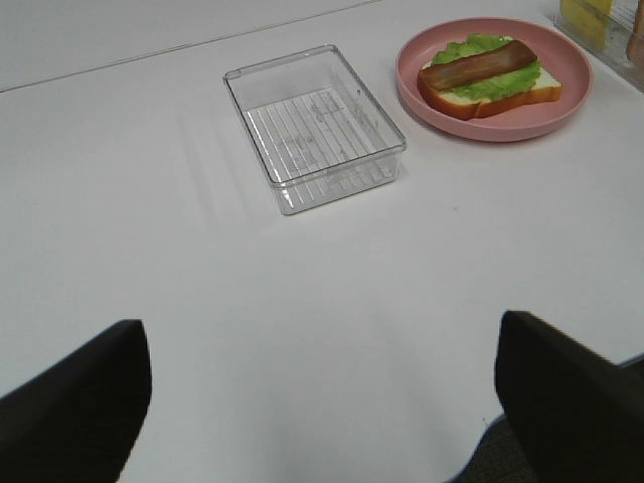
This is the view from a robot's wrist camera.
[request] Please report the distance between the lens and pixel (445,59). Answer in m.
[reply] Approximately 0.568 metres.
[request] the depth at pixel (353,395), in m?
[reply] Its depth is about 0.358 metres.
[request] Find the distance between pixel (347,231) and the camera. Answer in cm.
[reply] Looks like 45.6 centimetres.
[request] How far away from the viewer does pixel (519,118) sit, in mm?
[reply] 534 millimetres, roughly.
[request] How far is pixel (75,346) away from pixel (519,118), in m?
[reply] Roughly 0.477 metres.
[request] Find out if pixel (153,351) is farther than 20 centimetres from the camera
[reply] yep
